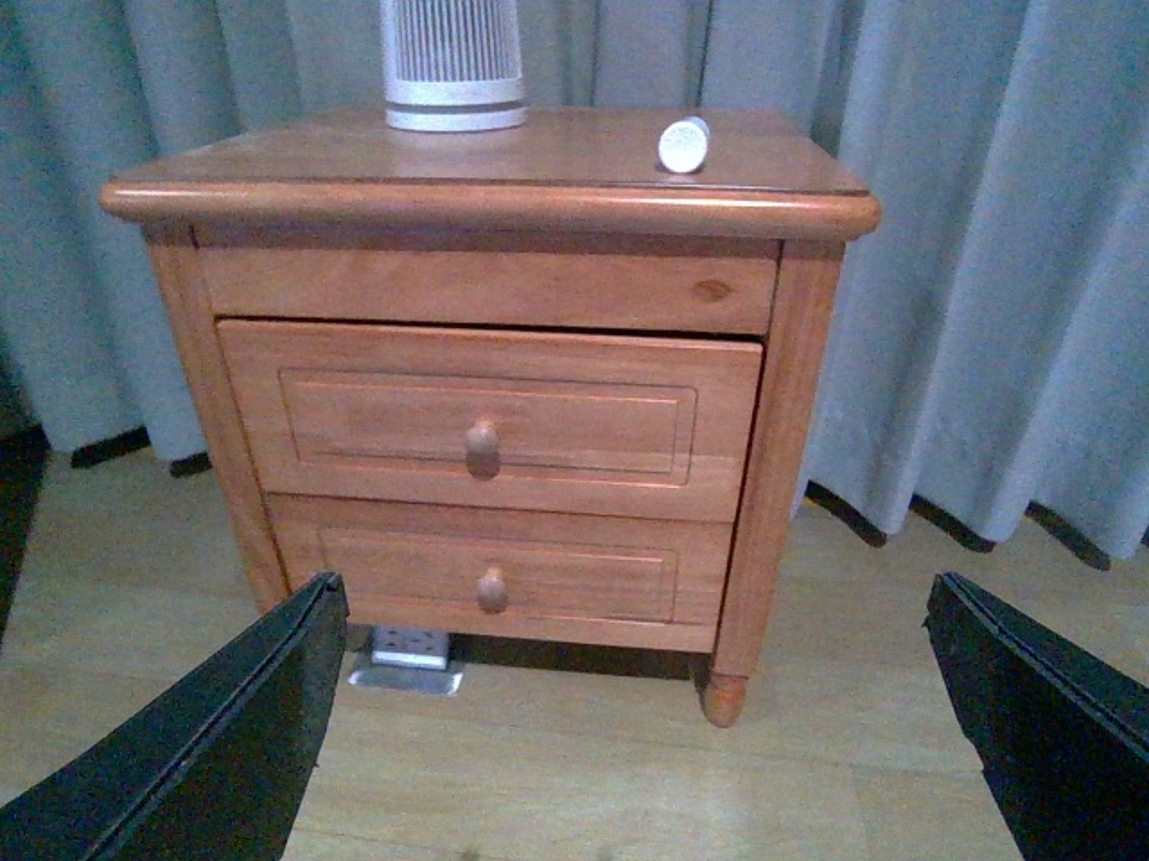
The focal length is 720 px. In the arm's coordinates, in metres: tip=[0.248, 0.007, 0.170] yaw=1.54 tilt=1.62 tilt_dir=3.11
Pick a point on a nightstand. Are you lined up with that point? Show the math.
Nightstand: at (790, 359)
Going straight down, the gripper lands: below the image
Error right in the image ≈ 0.128 m
Error up in the image ≈ 0.360 m
Image right, in the arm's axes = (cos(yaw), sin(yaw)) = (cos(1.54), sin(1.54)) = (0.031, 1.000)
Image up, in the arm's axes = (-sin(yaw), cos(yaw)) = (-1.000, 0.031)
Move = error right × image right + error up × image up = 0.128 × (0.031, 1.000) + 0.360 × (-1.000, 0.031) = (-0.356, 0.139) m
New position = tip + move = (0.248, 0.007) + (-0.356, 0.139) = (-0.108, 0.146) m
Distance to move = √((-0.356)² + 0.139²) = 0.382 m
Lined up (within 0.02 m)? 0.382 ≥ 0.02, so no
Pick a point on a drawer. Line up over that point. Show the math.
Drawer: at (483, 420)
Going straight down, the gripper lands: below the image
Error right in the image ≈ -0.079 m
Error up in the image ≈ 0.379 m
Image right, in the arm's axes = (cos(yaw), sin(yaw)) = (cos(1.54), sin(1.54)) = (0.031, 1.000)
Image up, in the arm's axes = (-sin(yaw), cos(yaw)) = (-1.000, 0.031)
Move = error right × image right + error up × image up = -0.079 × (0.031, 1.000) + 0.379 × (-1.000, 0.031) = (-0.381, -0.067) m
New position = tip + move = (0.248, 0.007) + (-0.381, -0.067) = (-0.133, -0.060) m
Distance to move = √((-0.381)² + (-0.067)²) = 0.387 m
Lined up already (within 0.02 m)? 0.387 ≥ 0.02, so no
